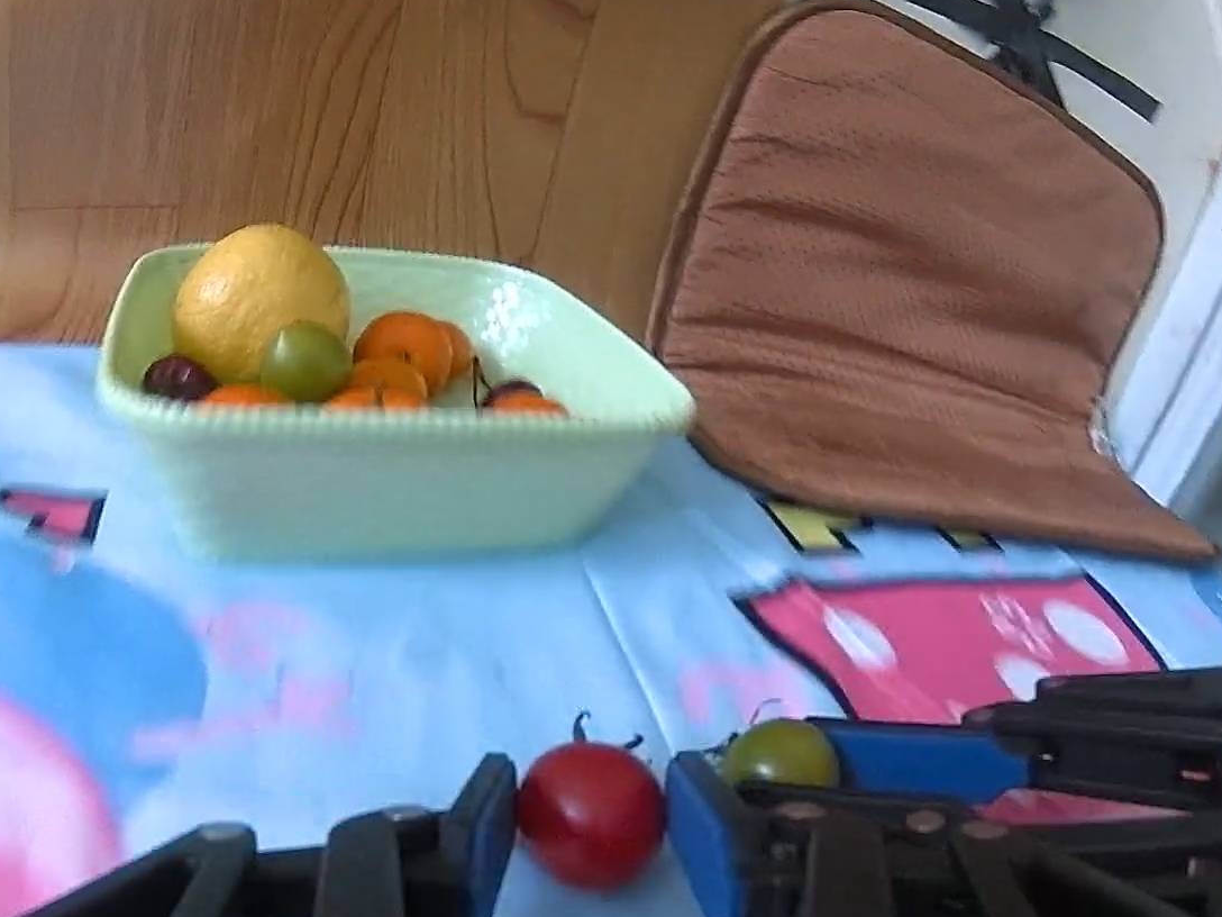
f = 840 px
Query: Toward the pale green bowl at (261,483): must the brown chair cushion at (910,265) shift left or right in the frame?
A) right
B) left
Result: B)
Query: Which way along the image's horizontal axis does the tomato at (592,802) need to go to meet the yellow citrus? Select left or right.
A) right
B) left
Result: B)
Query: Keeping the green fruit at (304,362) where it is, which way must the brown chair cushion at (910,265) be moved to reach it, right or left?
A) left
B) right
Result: A)
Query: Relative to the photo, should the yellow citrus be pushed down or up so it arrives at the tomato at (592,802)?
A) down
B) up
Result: A)
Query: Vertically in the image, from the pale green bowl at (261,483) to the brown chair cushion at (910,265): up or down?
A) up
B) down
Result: A)
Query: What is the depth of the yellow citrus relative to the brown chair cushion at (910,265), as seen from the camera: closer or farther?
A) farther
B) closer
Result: B)
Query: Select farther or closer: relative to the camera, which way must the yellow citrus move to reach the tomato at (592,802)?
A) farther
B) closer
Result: B)
